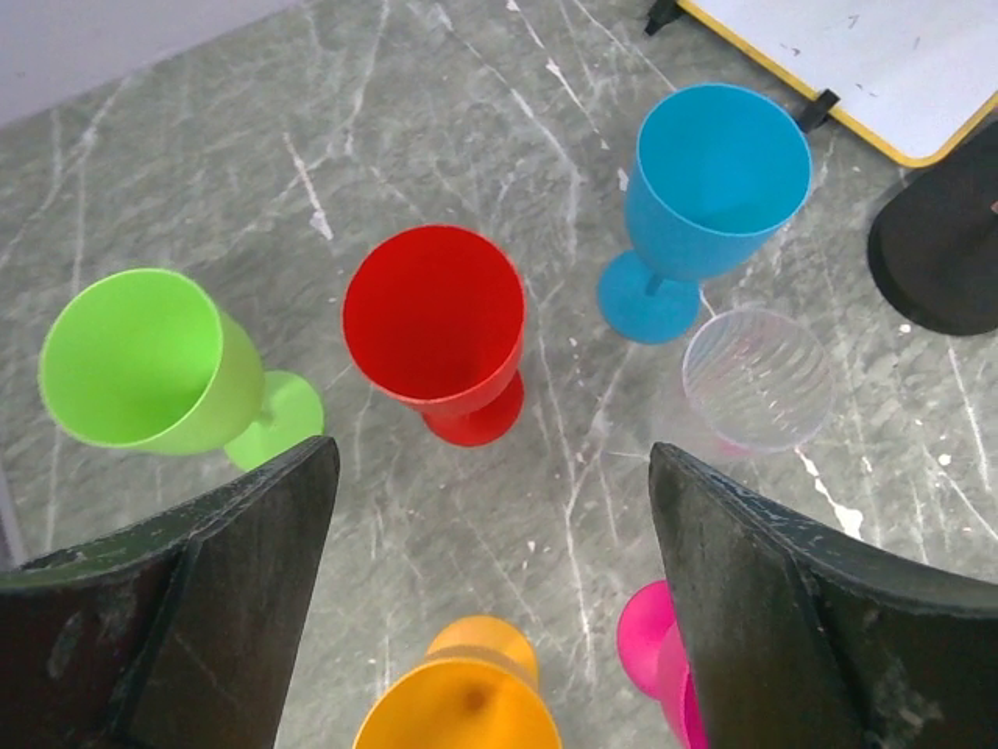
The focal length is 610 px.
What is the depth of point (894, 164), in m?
0.467
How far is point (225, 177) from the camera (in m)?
0.482
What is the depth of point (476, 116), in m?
0.489
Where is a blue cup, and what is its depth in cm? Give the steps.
Position in the image: (722, 164)
Edge pixels: (636, 161), (743, 260)
Span in pixels = sqrt((743 - 636)**2 + (260 - 161)**2) = 146 px
Actual span ~ 7.9 cm
Depth = focal length * actual span / span in pixels = 610 * 7.9 / 146 = 33.0 cm
